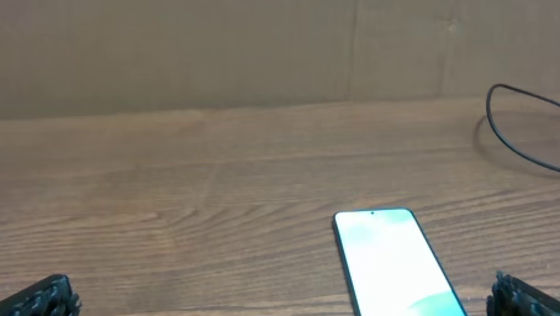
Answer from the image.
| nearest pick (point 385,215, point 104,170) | point 385,215 |
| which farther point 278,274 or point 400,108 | point 400,108 |
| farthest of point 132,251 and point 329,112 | point 329,112 |
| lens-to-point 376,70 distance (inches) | 24.1 |
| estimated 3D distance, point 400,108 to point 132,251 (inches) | 17.0 |
